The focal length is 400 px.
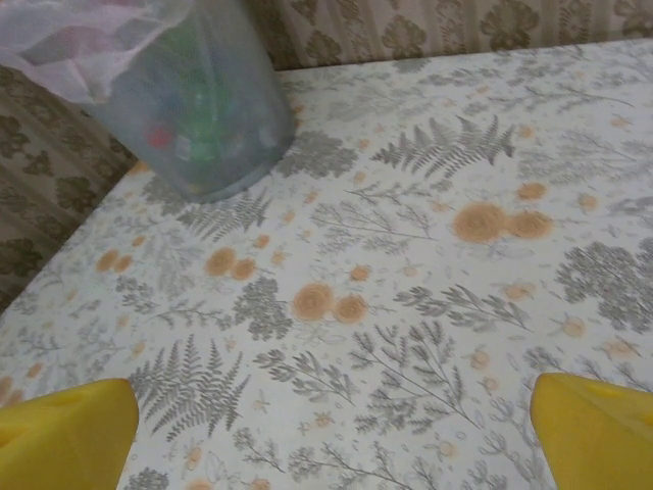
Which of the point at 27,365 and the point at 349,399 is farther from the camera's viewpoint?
the point at 27,365

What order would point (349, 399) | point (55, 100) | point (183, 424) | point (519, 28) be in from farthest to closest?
1. point (55, 100)
2. point (519, 28)
3. point (183, 424)
4. point (349, 399)

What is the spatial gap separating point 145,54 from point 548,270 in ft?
1.35

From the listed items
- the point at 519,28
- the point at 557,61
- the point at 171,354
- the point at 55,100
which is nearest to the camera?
the point at 171,354

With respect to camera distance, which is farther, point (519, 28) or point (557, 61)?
point (519, 28)

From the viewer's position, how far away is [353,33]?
596 millimetres

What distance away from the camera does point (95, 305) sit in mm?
521

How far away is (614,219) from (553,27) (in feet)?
0.94

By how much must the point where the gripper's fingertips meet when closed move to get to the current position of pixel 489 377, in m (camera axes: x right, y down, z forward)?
(0.114, 0.060, 0.192)

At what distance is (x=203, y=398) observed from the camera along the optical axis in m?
0.37

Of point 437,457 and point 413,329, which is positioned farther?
point 413,329

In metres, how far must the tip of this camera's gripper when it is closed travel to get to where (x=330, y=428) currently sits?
0.24

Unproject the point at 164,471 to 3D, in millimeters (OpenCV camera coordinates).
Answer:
(-143, 196, 341)

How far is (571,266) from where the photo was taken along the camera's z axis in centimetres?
30.8

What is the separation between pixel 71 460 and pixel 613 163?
0.42 m

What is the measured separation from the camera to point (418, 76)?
0.54 metres

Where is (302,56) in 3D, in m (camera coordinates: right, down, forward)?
(-0.046, -0.320, 0.675)

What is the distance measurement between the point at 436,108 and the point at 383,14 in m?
0.18

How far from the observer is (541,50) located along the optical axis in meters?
0.47

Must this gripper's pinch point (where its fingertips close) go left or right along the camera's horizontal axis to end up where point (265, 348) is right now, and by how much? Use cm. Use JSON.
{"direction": "left", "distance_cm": 6.1}

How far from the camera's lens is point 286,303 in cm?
39.8

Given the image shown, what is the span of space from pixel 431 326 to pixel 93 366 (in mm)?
385

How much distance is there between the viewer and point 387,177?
44.7 cm

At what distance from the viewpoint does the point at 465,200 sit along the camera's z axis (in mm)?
386

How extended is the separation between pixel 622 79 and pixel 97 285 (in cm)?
67.3

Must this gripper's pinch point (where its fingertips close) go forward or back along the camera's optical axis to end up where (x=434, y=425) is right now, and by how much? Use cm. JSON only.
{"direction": "forward", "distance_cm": 18.8}

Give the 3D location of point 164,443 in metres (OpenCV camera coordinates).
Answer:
(-0.149, 0.180, 0.358)
